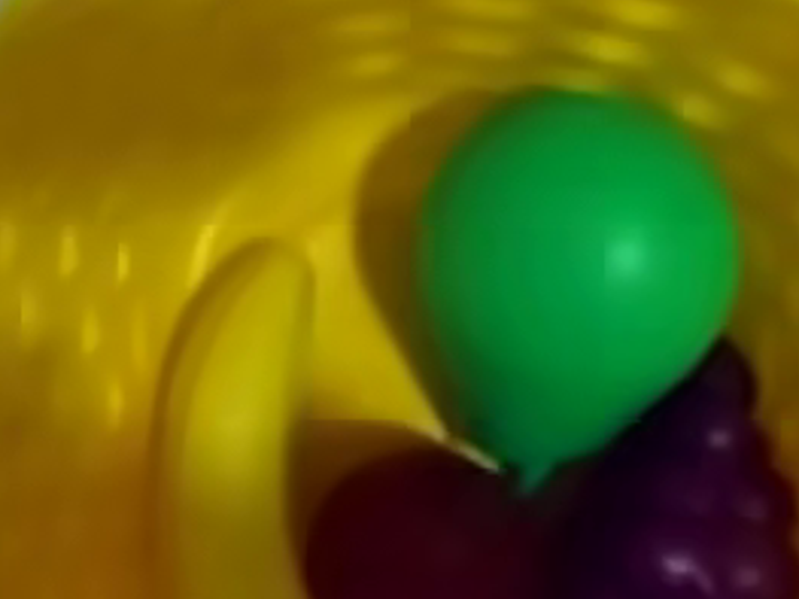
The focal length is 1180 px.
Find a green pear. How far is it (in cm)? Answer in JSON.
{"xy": [569, 278], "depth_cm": 21.8}
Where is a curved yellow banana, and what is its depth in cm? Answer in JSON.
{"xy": [220, 567], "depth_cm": 25.1}
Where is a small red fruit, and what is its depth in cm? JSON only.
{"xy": [414, 557], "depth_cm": 24.2}
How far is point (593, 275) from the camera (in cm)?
21.8
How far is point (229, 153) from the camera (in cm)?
24.4
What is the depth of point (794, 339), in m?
0.238
